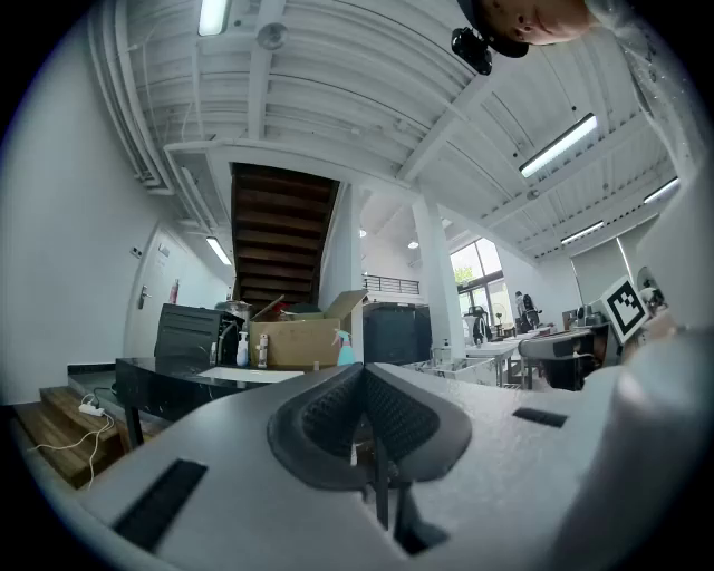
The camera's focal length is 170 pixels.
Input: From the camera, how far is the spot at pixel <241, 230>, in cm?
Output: 194.7 centimeters
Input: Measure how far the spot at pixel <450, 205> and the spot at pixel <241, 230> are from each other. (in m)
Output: 2.915 meters
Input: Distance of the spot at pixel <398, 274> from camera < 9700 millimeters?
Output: yes
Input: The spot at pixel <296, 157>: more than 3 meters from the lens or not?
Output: no
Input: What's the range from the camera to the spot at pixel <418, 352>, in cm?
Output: 154.6 centimeters
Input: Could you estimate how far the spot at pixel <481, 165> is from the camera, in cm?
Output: 158.9 centimeters
